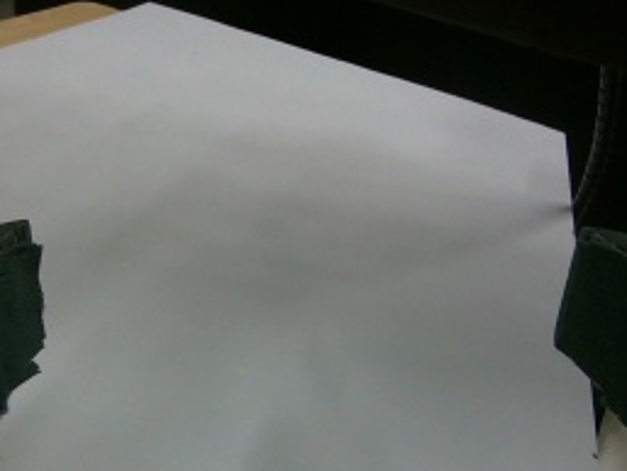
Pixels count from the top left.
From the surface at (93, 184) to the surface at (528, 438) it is 10.7 in.
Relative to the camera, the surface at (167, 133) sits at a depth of 15.4 in.
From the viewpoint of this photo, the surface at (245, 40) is 23.5 in away.
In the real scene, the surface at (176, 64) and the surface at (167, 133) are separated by 5.6 in, point to point.
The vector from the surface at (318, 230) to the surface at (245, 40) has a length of 13.7 in.
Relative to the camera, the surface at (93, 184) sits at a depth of 12.6 in.
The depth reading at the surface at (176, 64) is 19.7 in.
